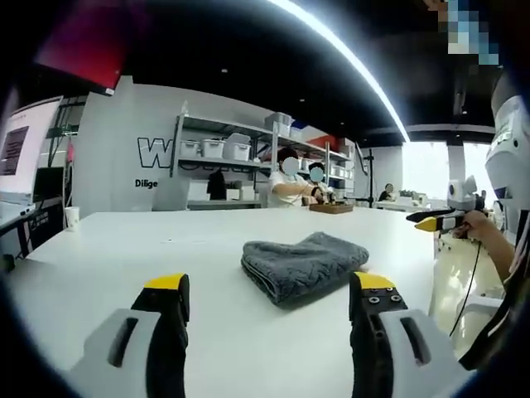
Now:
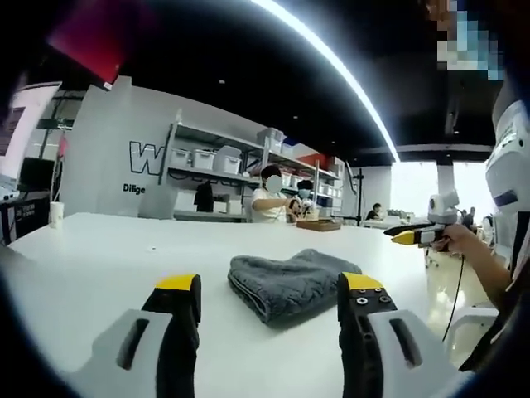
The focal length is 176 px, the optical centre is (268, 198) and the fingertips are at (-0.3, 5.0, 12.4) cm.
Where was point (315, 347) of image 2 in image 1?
[322, 328]
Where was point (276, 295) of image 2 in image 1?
[284, 277]
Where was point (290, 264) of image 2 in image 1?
[299, 248]
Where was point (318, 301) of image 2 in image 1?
[325, 283]
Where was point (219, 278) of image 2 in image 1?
[232, 263]
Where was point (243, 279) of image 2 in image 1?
[254, 263]
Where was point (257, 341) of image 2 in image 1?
[268, 321]
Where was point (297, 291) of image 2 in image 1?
[304, 273]
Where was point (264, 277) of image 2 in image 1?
[274, 260]
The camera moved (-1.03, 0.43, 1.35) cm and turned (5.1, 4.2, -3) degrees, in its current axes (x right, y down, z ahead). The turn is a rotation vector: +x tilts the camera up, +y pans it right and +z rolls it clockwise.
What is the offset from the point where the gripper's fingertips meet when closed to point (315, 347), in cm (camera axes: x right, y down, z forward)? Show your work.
Same point in image 1: (322, 328)
Lens distortion: too large to triangulate
Depth by eye ≈ 14.9 cm
Right of the camera ≈ 5.6 cm
Down from the camera ≈ 17.7 cm
From the fingertips = (right, down, depth) - fingertips = (5.6, 17.7, 14.9) - (-0.3, 5.0, 12.4) = (5.9, 12.7, 2.5) cm
Between the fingers? no
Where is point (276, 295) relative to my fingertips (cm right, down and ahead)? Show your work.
Same point in image 1: (284, 277)
Lens distortion: too large to triangulate
Depth by eye ≈ 20.3 cm
Right of the camera ≈ 1.0 cm
Down from the camera ≈ 12.5 cm
From the fingertips = (right, down, depth) - fingertips = (1.0, 12.5, 20.3) - (-0.3, 5.0, 12.4) = (1.3, 7.5, 7.9) cm
Between the fingers? no
